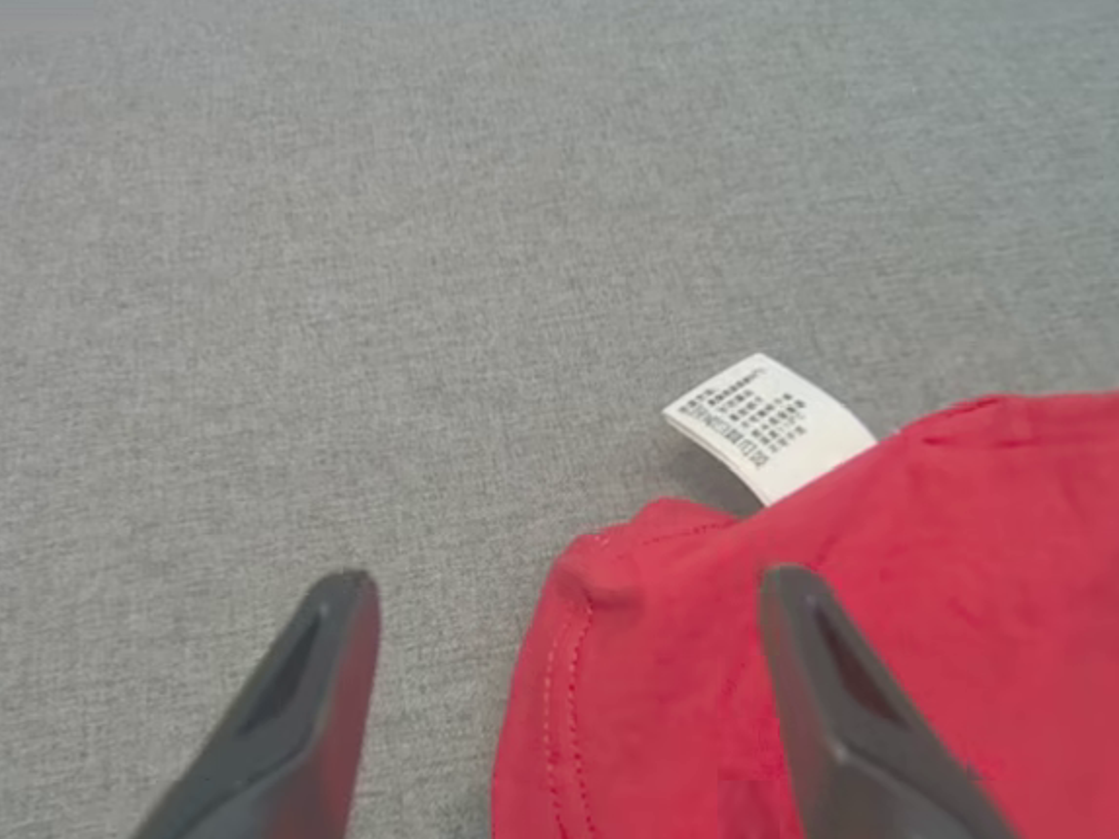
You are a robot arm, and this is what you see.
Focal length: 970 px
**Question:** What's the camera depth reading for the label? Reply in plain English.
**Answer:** Estimated at 18.3cm.

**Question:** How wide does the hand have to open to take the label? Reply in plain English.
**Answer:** Around 2.9cm across.

